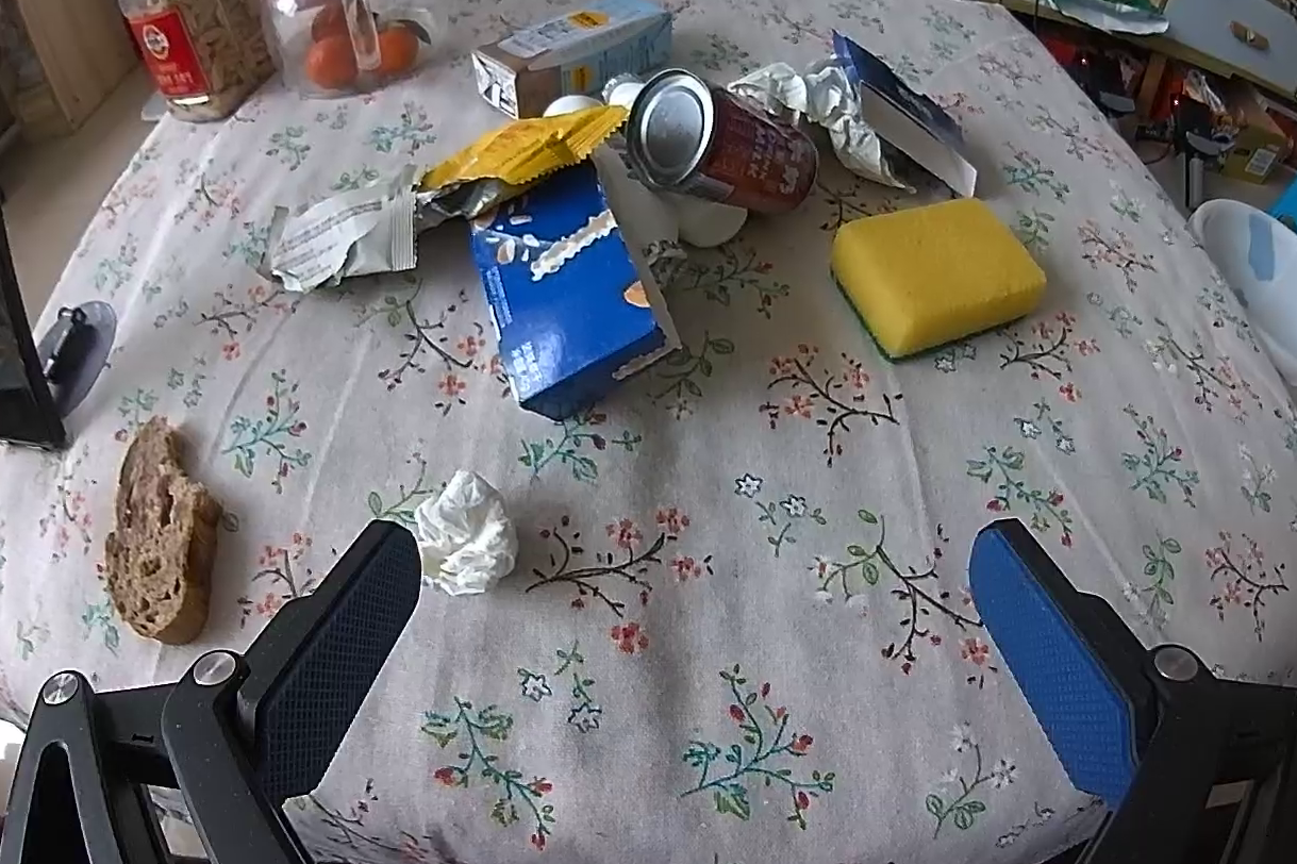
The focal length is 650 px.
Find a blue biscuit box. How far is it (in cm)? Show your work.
Position in the image: (576, 309)
Edge pixels: (497, 329), (635, 256)
Size in pixels = sqrt((635 - 497)^2 + (329 - 256)^2) = 156 px
True size: about 4.5 cm
Distance = focal length * true size / size in pixels = 650 * 4.5 / 156 = 18.8 cm
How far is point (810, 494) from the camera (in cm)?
24.3
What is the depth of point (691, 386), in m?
0.269
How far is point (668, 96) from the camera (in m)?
0.275
